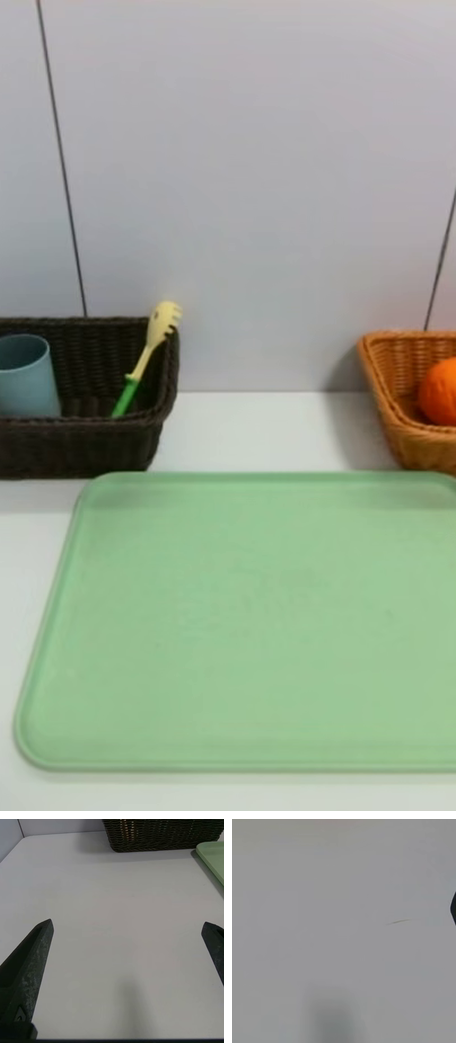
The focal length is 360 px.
<question>Which is at less depth: point (323, 928) or point (386, 1029)?</question>
<answer>Point (386, 1029)</answer>
<question>Which is at less depth: point (247, 1027) or point (353, 834)?</question>
<answer>Point (247, 1027)</answer>
<question>Which is at less depth: point (239, 836) or point (292, 962)?</question>
<answer>Point (292, 962)</answer>
<question>Is the separation between point (305, 1032) and the camera under 10 cm? Return a boolean.</question>
<answer>False</answer>
<question>Between point (323, 928) and point (353, 834), what's the distance?</question>
<answer>14.3 cm</answer>
